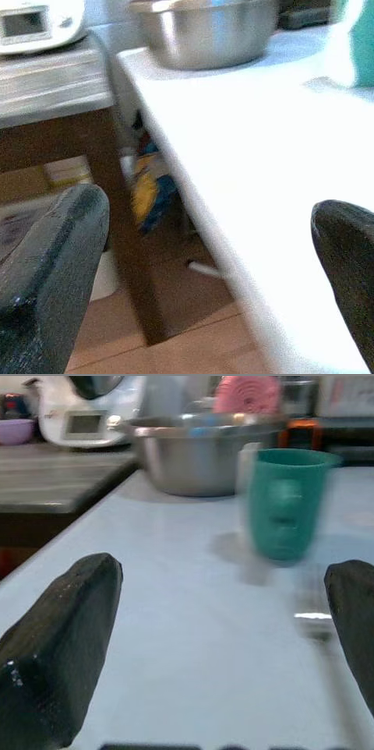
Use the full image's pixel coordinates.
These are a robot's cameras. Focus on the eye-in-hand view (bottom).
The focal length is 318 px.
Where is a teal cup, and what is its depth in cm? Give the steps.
Position in the image: (285, 503)
Endpoints: (247, 488), (319, 513)
Size in pixels = sqrt((319 - 247)**2 + (513 - 488)**2) = 76 px
Physical size ~ 6.1 cm
Depth = focal length * physical size / size in pixels = 318 * 6.1 / 76 = 25.5 cm
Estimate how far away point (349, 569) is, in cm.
9.1
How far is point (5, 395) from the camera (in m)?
1.00
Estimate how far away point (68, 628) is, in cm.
6.4
